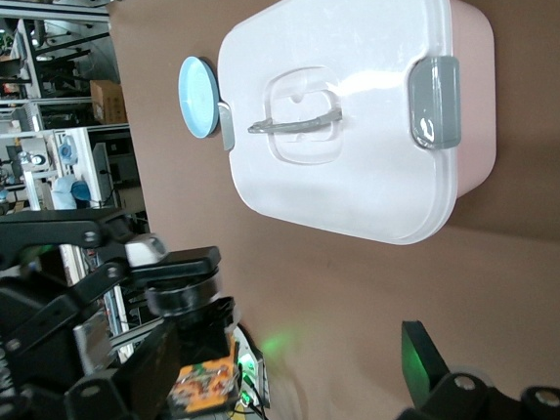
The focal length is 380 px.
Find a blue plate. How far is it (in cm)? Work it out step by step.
Pixel: (198, 96)
Edges: (195, 57), (202, 137)
Apparent size = √((202 − 195)² + (137 − 57)²) = 80 px
True size ≈ 18.1 cm
Depth = focal length × true size / apparent size = 380 × 18.1 / 80 = 86.0 cm
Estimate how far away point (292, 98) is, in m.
0.402
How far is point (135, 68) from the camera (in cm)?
123.4
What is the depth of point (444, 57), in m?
0.266
